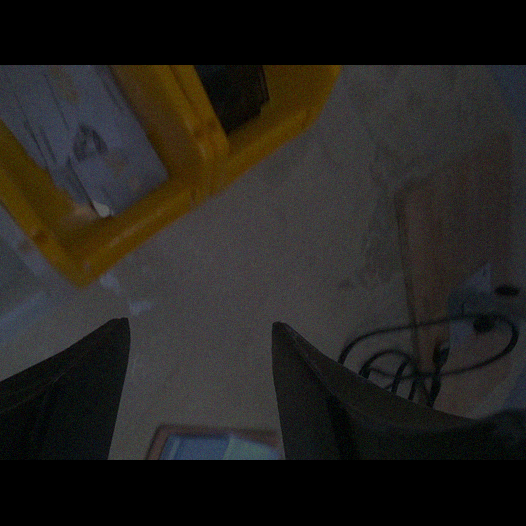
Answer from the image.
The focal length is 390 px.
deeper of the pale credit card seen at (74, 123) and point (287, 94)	point (287, 94)
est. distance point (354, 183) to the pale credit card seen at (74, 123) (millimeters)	293
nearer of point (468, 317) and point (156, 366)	point (156, 366)
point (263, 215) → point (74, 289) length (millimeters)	190
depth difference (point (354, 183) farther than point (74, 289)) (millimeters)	184
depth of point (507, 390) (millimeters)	810
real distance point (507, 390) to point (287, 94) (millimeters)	766
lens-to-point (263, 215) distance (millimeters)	381
